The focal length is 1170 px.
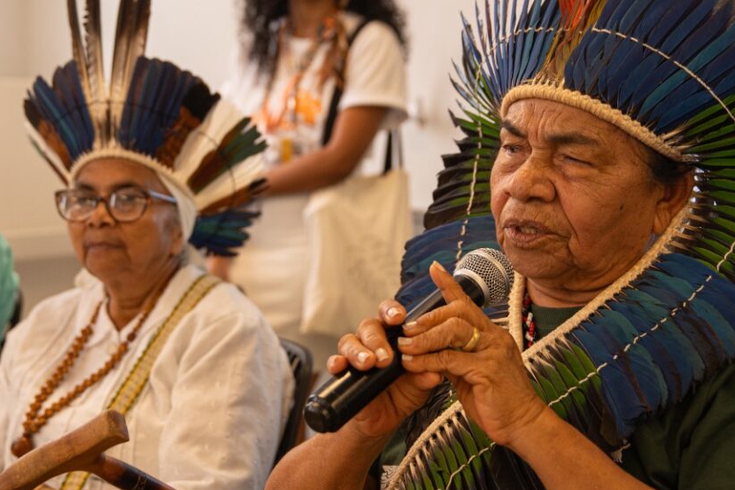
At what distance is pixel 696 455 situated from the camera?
150 centimetres

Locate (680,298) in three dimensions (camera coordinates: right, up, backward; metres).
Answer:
(0.40, -0.07, -1.54)

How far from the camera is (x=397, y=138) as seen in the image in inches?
145

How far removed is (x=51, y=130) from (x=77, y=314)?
1.24 feet

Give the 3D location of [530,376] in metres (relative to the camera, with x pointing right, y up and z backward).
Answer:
(0.22, -0.17, -1.58)

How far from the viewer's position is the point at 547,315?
166cm

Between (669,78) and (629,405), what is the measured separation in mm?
417

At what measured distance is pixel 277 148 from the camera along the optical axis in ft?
11.4

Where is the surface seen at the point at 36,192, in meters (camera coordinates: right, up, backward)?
(-1.47, 0.23, -5.14)

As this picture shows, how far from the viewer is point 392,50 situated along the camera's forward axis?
3408 mm

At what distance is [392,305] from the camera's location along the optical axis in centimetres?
138

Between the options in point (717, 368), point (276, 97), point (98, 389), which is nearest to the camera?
point (717, 368)

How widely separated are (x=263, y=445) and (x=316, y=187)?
142 cm

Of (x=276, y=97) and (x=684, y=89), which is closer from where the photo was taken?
(x=684, y=89)

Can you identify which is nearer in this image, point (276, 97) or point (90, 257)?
point (90, 257)

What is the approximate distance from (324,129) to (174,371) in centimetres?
145

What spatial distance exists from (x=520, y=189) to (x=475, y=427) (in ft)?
1.08

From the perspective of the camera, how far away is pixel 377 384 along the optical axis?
1312 mm

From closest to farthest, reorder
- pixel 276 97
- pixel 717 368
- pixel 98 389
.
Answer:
pixel 717 368 < pixel 98 389 < pixel 276 97

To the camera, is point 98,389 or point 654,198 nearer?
point 654,198

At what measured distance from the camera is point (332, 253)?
11.2 feet

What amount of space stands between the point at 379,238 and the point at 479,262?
1.86 m

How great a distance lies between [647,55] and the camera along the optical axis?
151 cm
